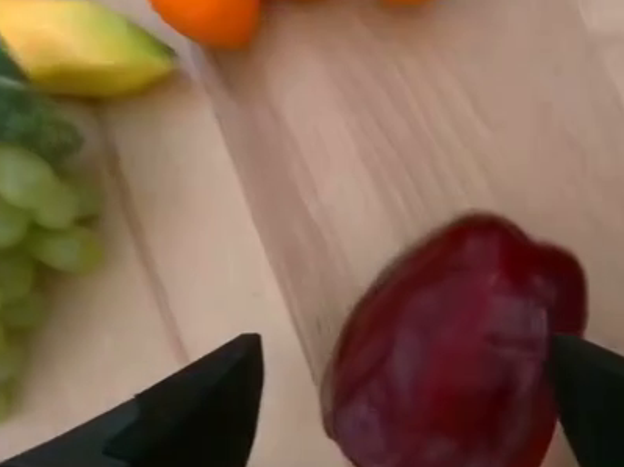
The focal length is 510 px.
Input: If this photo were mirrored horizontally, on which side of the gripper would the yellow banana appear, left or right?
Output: Right.
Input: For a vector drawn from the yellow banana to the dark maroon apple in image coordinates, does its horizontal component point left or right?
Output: Right.
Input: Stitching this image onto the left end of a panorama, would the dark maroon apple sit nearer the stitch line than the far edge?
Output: Yes.
